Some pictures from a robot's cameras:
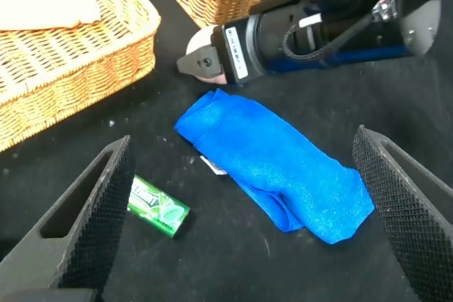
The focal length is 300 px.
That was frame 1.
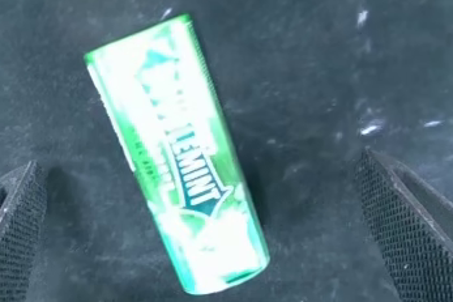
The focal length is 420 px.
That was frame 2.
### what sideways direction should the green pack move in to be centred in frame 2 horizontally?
right

